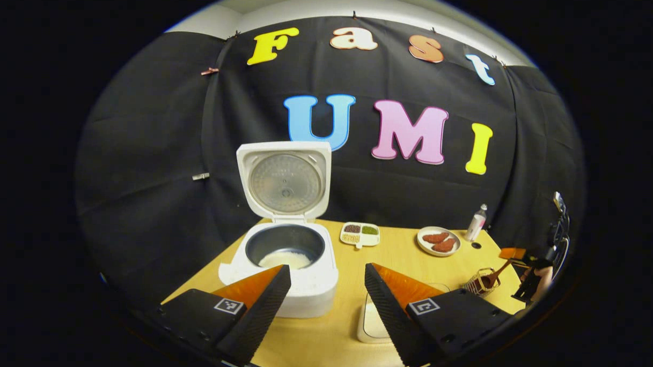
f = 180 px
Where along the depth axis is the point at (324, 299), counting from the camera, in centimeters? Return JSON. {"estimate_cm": 23.2}
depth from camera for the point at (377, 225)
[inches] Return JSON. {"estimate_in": 33.1}
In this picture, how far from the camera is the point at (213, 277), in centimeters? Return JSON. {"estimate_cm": 38.5}
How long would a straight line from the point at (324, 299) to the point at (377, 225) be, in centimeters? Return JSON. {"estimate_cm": 66.5}
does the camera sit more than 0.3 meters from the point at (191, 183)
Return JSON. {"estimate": true}
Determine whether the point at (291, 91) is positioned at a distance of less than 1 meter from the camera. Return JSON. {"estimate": true}
